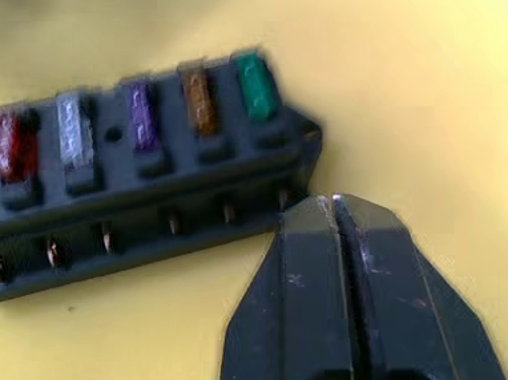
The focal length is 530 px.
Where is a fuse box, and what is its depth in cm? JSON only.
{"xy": [81, 184], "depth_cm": 12.1}
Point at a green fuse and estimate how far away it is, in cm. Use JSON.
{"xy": [259, 97], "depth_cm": 12.8}
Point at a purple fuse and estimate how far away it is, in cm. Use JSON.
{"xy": [144, 130], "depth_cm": 12.6}
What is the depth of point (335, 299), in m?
0.064
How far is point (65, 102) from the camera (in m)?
0.131
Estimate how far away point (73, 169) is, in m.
0.123
